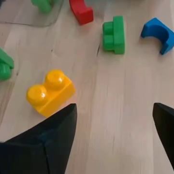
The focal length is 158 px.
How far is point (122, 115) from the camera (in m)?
0.249
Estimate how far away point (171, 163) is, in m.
0.087
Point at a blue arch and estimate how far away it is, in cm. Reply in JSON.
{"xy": [159, 34], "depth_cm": 29.6}
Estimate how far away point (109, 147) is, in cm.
23.0
